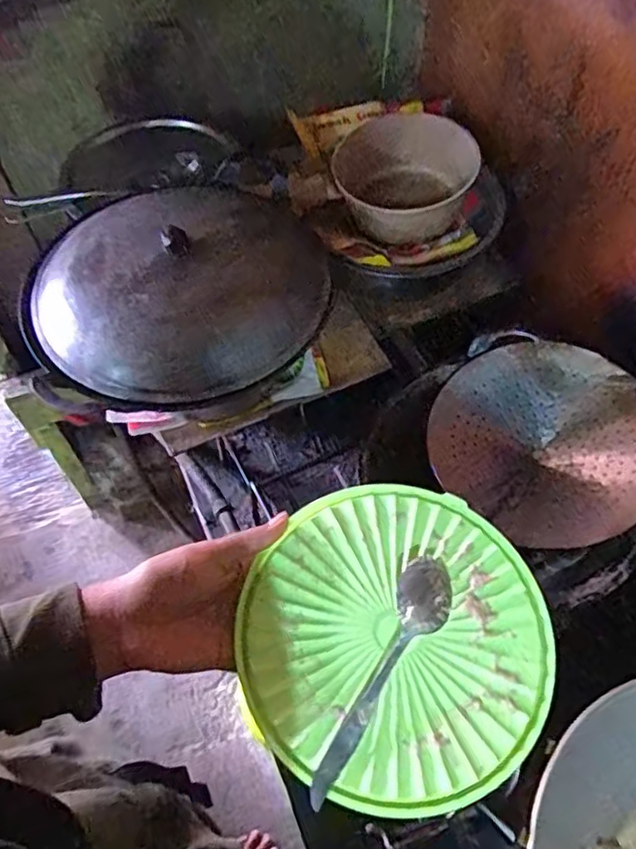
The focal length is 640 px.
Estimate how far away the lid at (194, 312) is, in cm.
66.9
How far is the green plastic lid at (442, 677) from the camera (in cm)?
43.3
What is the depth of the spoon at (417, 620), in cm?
41.0
